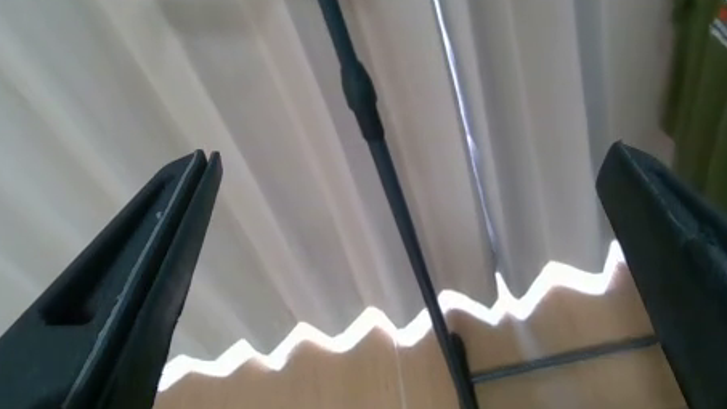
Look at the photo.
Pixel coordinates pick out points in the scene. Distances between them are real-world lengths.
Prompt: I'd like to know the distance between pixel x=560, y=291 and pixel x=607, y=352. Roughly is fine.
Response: around 0.16 m

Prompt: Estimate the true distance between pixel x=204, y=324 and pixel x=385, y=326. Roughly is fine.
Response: around 0.38 m

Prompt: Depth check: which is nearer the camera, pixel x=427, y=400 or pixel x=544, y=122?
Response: pixel x=544, y=122

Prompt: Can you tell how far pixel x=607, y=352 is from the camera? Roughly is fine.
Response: around 1.04 m

